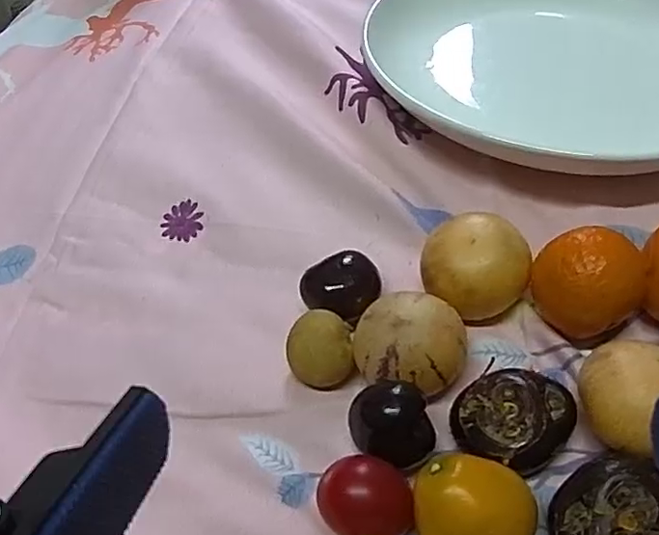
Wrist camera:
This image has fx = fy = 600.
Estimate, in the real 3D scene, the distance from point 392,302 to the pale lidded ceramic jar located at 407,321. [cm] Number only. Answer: No pale lidded ceramic jar in view
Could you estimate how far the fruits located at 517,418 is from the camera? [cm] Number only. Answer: 19.2
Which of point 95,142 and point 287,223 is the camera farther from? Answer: point 95,142
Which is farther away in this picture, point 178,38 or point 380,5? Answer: point 178,38
